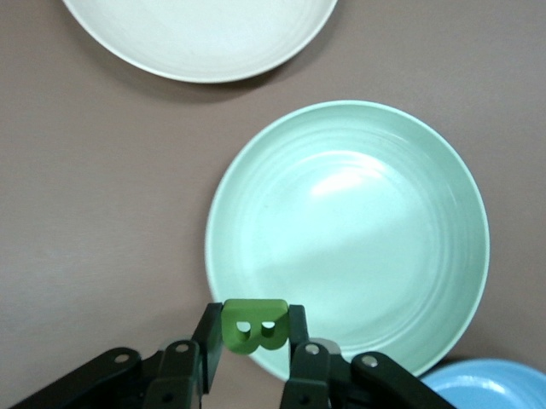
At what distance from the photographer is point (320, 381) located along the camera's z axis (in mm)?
94

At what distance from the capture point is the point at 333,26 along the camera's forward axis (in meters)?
0.256

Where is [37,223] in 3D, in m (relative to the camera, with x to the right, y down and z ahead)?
(-0.163, 0.011, 0.225)

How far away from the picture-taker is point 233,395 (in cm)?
23.6

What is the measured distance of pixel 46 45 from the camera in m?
0.230

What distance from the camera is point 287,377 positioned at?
0.214 m

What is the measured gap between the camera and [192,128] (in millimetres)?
240

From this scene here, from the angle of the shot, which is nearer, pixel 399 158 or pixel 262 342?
pixel 262 342

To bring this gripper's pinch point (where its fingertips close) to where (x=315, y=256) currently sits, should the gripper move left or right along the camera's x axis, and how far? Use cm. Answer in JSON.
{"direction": "right", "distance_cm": 3.9}

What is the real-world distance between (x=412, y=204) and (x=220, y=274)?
0.152 meters

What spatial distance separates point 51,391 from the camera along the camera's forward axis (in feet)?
0.305

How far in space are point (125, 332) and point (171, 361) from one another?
5.67 inches

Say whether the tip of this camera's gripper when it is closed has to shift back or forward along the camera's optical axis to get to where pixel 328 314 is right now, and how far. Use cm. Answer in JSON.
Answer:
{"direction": "forward", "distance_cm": 7.7}

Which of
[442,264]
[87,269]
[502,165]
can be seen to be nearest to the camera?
[87,269]

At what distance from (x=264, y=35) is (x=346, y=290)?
7.81 inches

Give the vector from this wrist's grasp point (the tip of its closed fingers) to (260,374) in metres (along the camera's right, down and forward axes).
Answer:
(-0.001, 0.059, 0.075)

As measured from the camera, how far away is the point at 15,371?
219 mm

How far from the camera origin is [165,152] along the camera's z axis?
0.237 m

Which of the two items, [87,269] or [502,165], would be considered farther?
[502,165]

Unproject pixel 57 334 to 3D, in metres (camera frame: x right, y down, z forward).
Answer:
(-0.149, 0.086, 0.224)

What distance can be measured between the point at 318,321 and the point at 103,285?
15.4cm

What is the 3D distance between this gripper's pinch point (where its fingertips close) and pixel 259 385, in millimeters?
100

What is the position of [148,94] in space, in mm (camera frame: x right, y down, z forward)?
(-92, -82, 237)

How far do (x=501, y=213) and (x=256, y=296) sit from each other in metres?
0.209

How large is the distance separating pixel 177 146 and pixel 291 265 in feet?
0.391

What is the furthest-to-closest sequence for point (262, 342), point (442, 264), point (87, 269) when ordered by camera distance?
point (442, 264) → point (87, 269) → point (262, 342)

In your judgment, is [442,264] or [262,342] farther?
[442,264]
